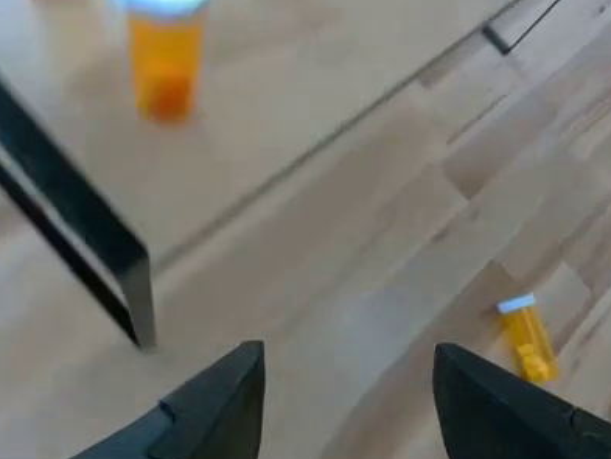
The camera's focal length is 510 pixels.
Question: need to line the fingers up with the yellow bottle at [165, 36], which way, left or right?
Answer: left

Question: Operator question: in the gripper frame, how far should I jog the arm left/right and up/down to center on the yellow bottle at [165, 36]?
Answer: left by 0.053 m, up by 0.072 m

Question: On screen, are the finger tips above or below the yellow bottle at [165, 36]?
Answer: below

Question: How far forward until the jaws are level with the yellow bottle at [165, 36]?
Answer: 0.063 m

